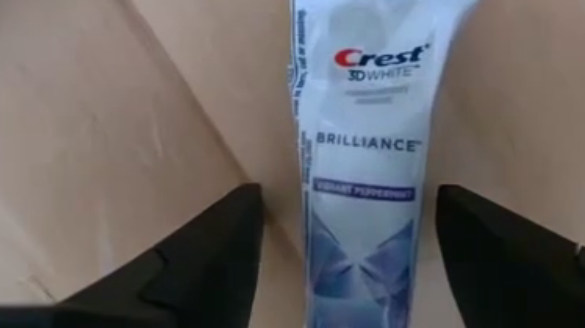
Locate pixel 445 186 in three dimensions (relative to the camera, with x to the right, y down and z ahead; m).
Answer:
(0.032, 0.005, 0.106)

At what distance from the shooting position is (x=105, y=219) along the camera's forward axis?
111mm

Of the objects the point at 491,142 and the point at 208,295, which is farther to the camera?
the point at 491,142

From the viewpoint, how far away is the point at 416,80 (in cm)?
8.9

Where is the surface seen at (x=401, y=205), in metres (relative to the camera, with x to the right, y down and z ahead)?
(0.020, 0.008, 0.094)

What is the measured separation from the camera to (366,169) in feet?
0.304

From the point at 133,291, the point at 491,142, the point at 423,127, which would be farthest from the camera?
the point at 491,142

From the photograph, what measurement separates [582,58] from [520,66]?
0.015m

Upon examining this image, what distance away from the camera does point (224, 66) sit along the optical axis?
105 millimetres

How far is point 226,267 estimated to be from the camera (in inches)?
3.08

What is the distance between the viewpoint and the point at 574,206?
11.6 cm

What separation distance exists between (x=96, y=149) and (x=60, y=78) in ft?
0.053

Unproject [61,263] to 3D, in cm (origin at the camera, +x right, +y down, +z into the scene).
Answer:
(-5.0, 2.1, 11.2)

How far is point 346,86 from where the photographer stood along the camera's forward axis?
0.091 meters

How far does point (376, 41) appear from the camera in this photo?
0.293ft

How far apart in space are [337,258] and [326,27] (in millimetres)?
43

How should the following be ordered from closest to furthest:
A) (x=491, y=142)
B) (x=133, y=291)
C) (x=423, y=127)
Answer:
(x=133, y=291), (x=423, y=127), (x=491, y=142)

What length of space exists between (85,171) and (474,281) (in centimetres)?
8.0

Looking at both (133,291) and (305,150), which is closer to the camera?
(133,291)

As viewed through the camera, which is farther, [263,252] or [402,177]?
[263,252]

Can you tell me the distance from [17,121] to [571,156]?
0.397 feet

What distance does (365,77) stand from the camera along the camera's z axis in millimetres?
90
